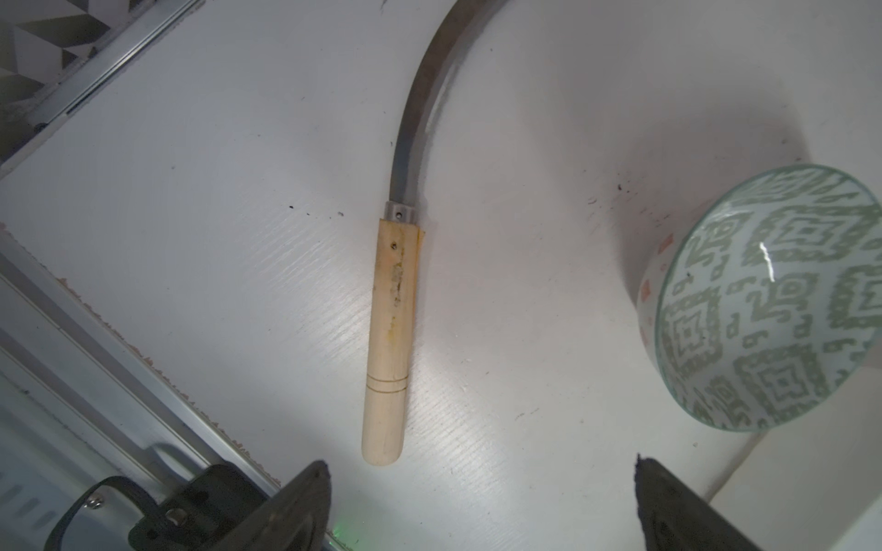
Lining up with the round patterned bowl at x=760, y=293 — what's the left/right and up/down move for the gripper?
Options: 6.8 inches to the right; 0.3 inches up | 6.8 inches to the left; 0.3 inches up
Answer: 6.8 inches to the right; 0.3 inches up
Measure how far the grey-bladed sickle at x=457, y=33 is from the gripper's fingertips.
Options: 7.1 inches | 14.9 inches | 31.0 inches
Answer: 7.1 inches
i need the depth for the round patterned bowl
Options: 7.1 inches | 3.7 inches
Answer: 7.1 inches
